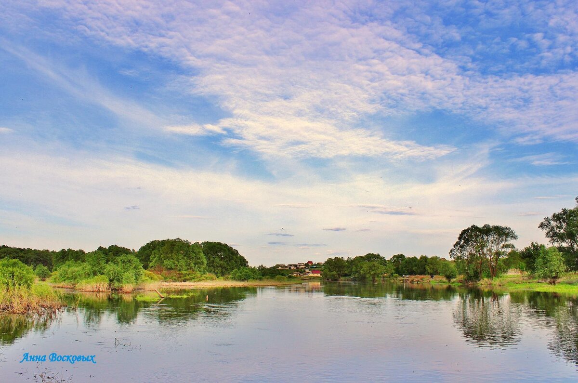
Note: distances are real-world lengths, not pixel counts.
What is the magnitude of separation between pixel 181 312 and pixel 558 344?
114ft

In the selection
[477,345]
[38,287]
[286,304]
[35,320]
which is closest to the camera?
[477,345]

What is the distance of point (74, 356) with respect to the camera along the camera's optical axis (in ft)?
80.0

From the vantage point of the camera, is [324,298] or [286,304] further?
[324,298]

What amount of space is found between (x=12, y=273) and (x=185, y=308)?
1826 cm

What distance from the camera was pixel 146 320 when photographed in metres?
38.3

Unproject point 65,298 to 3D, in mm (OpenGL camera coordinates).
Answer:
(-30763, -14769, -56688)

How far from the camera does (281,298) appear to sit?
72.3 metres

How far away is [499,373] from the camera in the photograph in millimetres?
21656

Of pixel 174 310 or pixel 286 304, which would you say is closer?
pixel 174 310

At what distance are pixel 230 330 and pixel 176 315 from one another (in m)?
10.6

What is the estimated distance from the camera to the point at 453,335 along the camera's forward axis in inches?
1300

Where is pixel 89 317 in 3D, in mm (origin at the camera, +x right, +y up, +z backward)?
(-18992, -12005, -39219)

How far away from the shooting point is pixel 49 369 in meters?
21.7

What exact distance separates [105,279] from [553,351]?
65.0 m

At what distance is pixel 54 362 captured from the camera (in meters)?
23.3

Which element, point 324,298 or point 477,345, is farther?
point 324,298

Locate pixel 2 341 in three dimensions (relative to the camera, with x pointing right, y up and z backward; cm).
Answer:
(-1882, -984, -2709)

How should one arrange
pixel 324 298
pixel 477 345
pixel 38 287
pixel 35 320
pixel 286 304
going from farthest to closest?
pixel 324 298 → pixel 286 304 → pixel 38 287 → pixel 35 320 → pixel 477 345

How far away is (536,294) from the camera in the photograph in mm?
69938

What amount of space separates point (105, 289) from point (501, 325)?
61.1m

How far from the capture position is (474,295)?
7369 cm

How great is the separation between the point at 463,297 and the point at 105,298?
183ft
